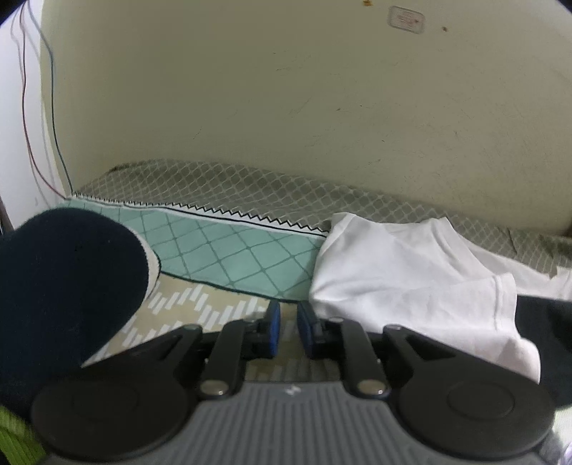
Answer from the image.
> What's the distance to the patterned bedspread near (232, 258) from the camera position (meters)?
It's 0.197 m away.
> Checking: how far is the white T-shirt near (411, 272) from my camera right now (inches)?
7.1 in or so.
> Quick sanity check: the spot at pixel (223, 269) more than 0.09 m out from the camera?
yes
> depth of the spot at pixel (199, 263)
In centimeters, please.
Looks like 19.0 cm.
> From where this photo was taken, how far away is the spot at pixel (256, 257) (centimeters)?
Roughly 20.1 cm from the viewpoint.
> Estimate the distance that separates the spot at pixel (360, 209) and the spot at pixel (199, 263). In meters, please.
They're about 0.164 m apart.
